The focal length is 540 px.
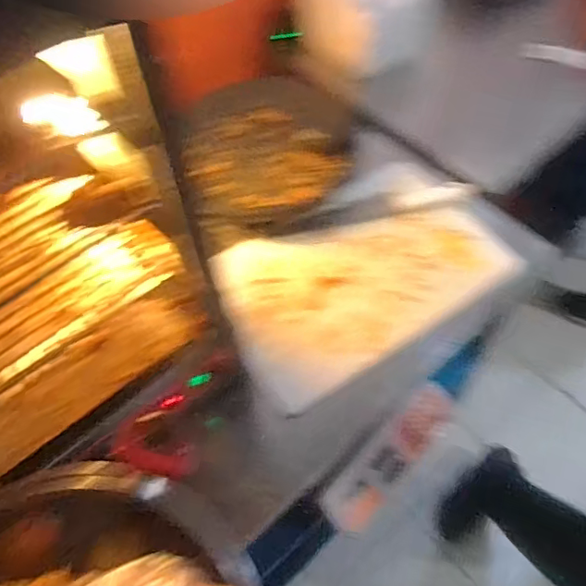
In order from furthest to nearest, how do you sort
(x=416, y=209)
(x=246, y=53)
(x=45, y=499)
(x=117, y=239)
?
(x=246, y=53) → (x=416, y=209) → (x=117, y=239) → (x=45, y=499)

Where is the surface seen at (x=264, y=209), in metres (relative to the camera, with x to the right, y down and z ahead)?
(-0.048, -0.143, 0.926)

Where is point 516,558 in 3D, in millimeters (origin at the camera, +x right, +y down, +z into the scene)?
(574, 684, 1396)

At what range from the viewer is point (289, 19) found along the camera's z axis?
4.264ft

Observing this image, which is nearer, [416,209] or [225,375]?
[225,375]

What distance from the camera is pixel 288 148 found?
989 millimetres

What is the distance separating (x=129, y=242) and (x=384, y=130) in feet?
1.758

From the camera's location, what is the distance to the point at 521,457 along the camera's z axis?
1.751 m

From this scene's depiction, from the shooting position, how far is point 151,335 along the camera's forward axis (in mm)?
716

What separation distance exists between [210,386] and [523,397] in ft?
4.609

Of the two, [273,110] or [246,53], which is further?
[246,53]

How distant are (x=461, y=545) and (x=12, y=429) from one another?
1293 mm

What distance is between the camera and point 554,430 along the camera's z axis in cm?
172.4

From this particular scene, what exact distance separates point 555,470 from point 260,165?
1.405 metres

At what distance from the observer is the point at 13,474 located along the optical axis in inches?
23.63

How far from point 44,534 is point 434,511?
121.8cm

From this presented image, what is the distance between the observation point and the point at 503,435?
1.848 meters

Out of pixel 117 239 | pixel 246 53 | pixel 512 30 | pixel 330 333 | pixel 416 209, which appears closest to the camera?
pixel 117 239

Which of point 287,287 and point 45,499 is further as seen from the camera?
point 287,287

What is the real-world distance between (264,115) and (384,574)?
1.306 meters

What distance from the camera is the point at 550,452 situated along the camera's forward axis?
173.2 centimetres

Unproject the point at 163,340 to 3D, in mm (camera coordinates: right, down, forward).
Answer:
(-172, 63, 720)

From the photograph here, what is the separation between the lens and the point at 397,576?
155.3 centimetres
